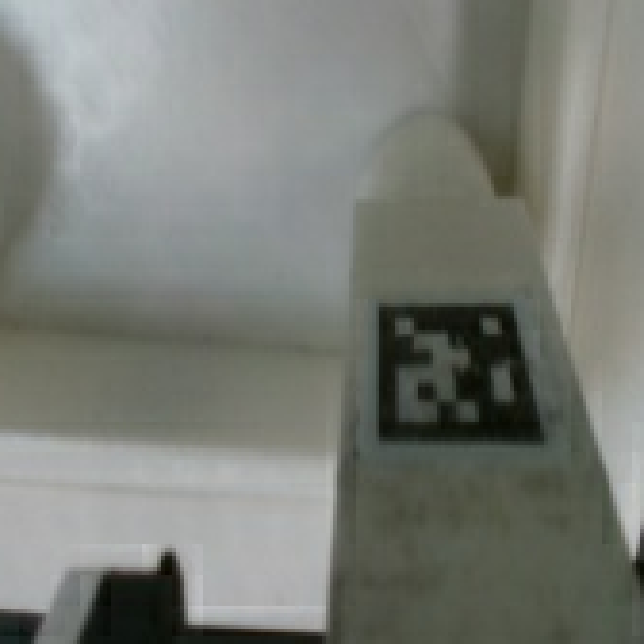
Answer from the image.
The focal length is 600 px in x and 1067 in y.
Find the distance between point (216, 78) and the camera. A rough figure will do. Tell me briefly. 13 cm.
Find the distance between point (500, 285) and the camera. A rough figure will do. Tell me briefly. 9 cm.
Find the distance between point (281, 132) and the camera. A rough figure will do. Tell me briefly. 14 cm.
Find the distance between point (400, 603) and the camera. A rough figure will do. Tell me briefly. 6 cm.
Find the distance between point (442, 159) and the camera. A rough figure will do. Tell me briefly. 12 cm.
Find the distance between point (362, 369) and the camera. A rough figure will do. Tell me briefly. 8 cm.
